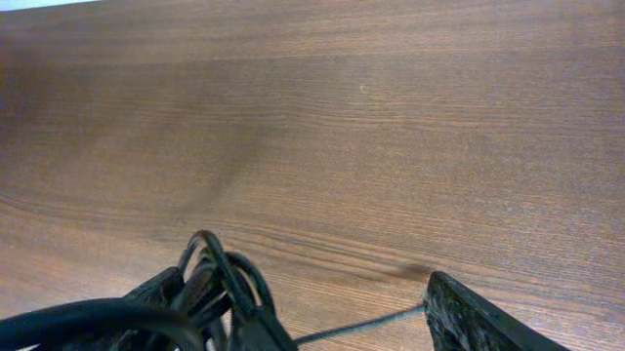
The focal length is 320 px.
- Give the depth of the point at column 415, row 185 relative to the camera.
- 34.9 cm
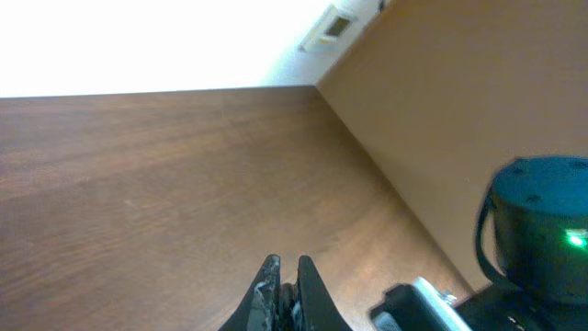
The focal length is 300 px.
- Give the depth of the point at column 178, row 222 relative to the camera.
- 43.7 cm
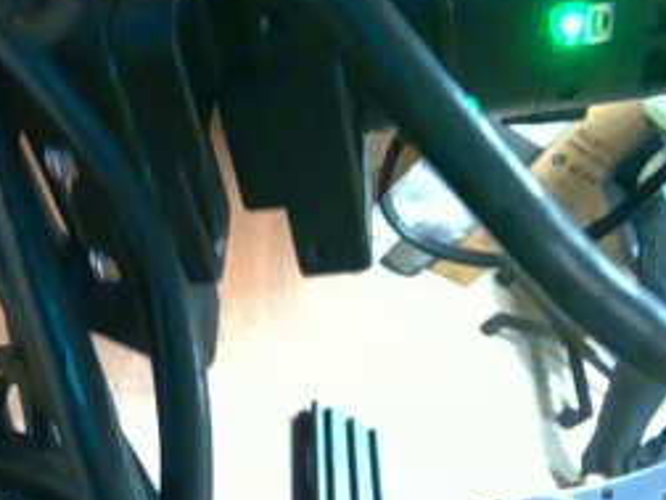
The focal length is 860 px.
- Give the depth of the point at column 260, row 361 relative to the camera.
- 65.0 cm
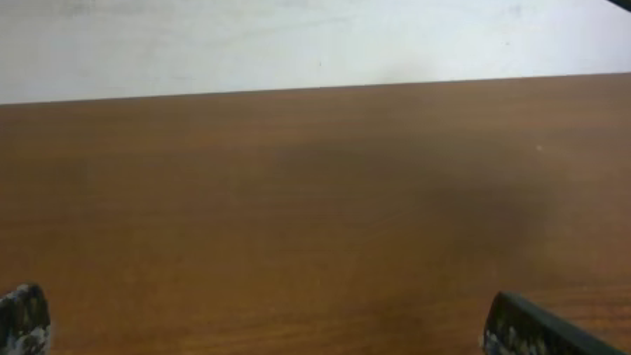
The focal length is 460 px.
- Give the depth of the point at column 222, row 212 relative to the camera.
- 39.8 cm
